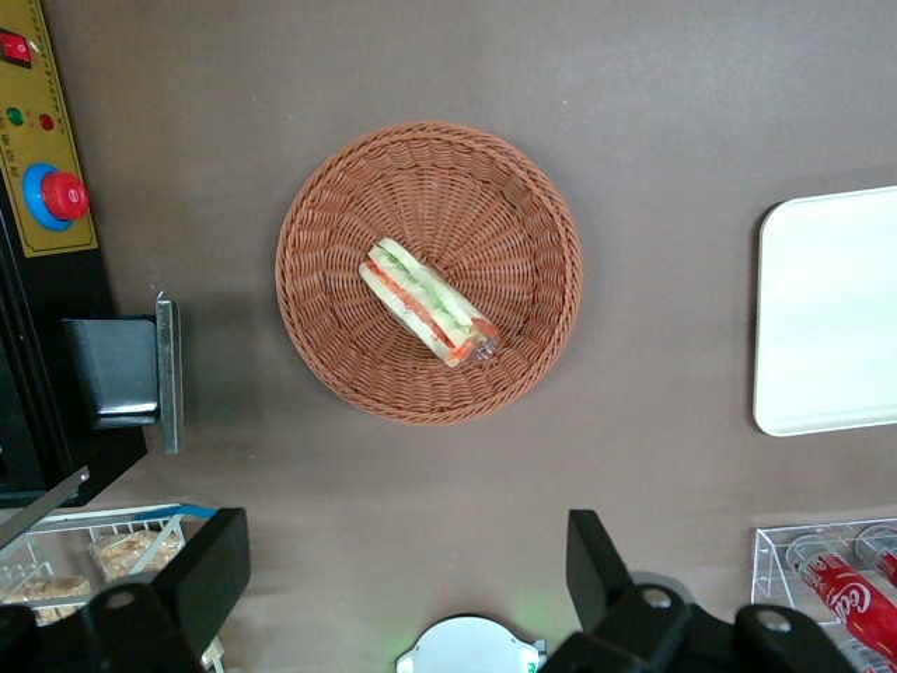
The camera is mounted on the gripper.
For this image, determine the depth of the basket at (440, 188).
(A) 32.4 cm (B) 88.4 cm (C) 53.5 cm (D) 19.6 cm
(C) 53.5 cm
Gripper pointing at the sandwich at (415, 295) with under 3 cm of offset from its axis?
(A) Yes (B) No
(B) No
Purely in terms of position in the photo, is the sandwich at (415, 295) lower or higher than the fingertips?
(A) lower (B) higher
(B) higher
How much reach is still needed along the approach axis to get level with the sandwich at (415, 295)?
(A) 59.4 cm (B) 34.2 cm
(B) 34.2 cm
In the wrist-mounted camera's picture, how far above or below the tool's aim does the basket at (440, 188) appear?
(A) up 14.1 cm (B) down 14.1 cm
(A) up 14.1 cm
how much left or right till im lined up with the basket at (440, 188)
Right 0.3 cm.
